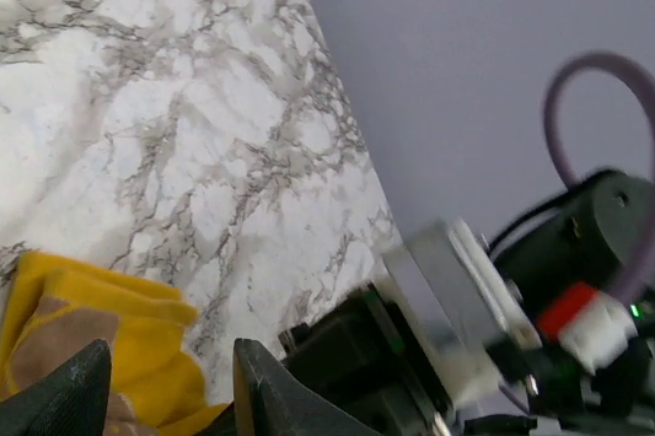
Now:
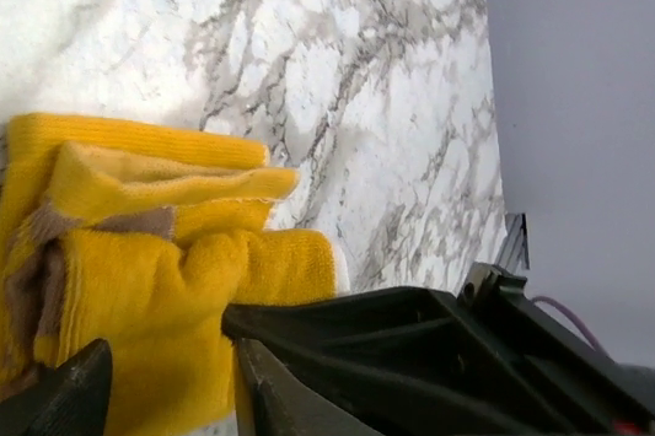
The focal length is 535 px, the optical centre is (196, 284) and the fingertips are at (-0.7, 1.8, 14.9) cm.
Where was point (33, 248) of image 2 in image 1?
[37, 325]
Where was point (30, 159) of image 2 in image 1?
[31, 275]
